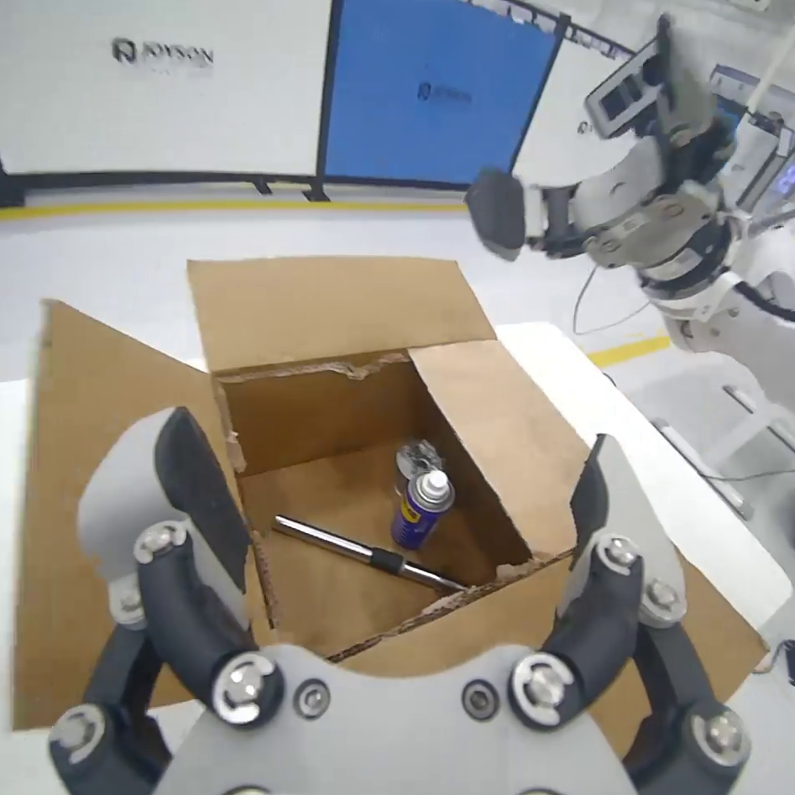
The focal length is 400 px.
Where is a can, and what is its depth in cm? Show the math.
Position in the image: (431, 495)
Endpoints: (403, 495), (438, 522)
Span in pixels = √((438 - 403)² + (522 - 495)²) = 44 px
True span ≈ 4.0 cm
Depth = focal length × true span / span in pixels = 400 × 4.0 / 44 = 36.4 cm
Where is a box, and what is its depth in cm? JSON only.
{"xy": [333, 360], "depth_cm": 37.2}
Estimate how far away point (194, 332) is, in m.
1.44
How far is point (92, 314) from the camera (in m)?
1.36
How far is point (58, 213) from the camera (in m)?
1.68
